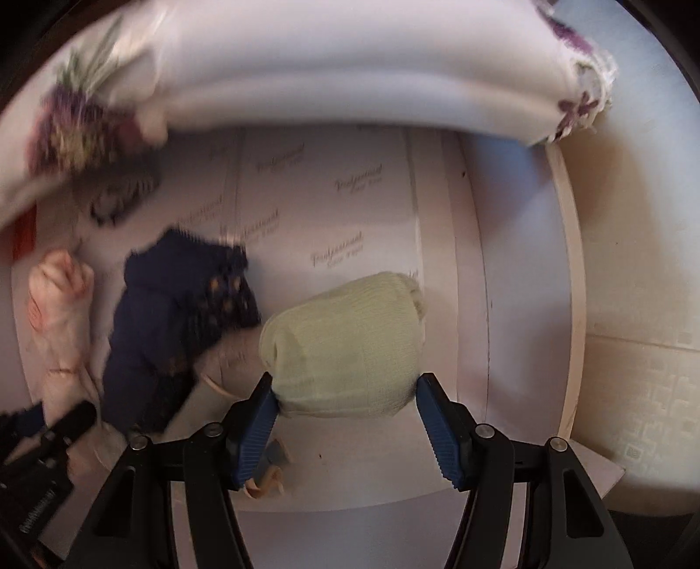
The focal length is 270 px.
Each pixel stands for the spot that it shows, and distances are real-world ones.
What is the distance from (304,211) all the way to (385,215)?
54 millimetres

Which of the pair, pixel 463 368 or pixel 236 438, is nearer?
pixel 236 438

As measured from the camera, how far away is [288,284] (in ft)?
0.545

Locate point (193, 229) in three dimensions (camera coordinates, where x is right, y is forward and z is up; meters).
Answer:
(-0.109, 0.160, 0.051)

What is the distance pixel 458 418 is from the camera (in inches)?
2.92

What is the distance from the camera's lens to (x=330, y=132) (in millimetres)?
168

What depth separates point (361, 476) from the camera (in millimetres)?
153

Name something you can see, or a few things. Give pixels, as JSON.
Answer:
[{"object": "white embroidered cushion", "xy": [350, 79]}]

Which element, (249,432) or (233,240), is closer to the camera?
(249,432)

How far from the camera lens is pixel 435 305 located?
0.179 m

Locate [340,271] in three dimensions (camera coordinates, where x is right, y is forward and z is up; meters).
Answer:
(-0.006, 0.170, 0.020)

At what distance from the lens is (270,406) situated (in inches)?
3.50

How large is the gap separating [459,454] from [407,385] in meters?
0.040

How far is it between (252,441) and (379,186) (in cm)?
16.8

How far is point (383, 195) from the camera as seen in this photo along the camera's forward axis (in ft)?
0.566

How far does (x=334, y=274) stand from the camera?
16.9 centimetres

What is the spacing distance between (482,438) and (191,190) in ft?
0.715

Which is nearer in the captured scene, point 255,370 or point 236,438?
point 236,438
